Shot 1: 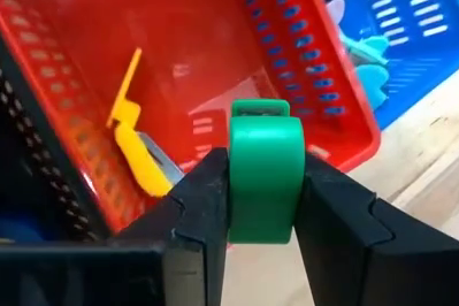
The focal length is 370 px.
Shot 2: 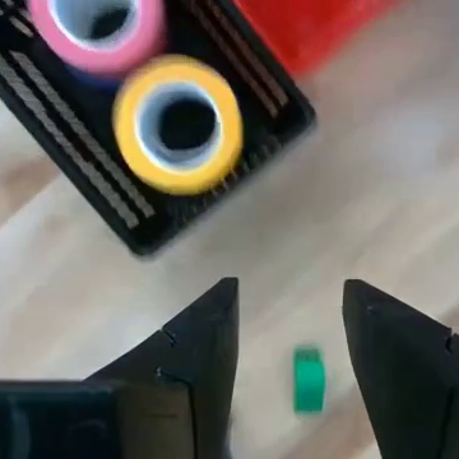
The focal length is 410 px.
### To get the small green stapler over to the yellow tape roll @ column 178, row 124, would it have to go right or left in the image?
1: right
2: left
2

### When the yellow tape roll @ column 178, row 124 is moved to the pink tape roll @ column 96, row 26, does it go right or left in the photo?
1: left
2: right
1

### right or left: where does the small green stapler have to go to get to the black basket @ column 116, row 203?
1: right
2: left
2

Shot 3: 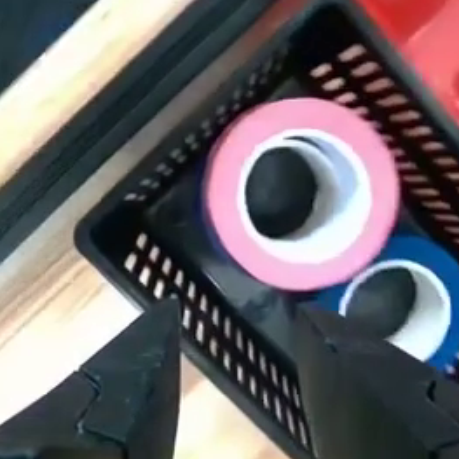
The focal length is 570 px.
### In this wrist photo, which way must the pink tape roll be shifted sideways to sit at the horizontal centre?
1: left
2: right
1

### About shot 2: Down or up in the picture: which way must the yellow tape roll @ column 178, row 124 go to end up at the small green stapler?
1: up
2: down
2

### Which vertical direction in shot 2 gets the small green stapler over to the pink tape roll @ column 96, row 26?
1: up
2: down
1

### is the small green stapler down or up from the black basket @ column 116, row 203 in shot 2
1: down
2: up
1

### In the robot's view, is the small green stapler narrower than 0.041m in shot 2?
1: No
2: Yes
2

